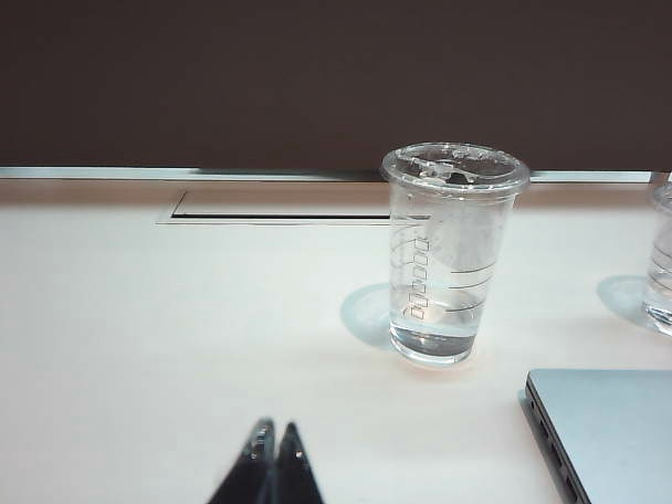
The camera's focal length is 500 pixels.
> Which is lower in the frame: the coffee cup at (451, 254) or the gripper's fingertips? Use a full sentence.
The gripper's fingertips are lower in the frame.
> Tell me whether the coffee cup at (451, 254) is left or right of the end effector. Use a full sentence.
To center on the coffee cup at (451, 254), the arm must translate right.
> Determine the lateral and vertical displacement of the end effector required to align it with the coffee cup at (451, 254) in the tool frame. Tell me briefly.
Move 89mm right and 89mm down.
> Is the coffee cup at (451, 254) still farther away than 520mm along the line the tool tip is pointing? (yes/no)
no
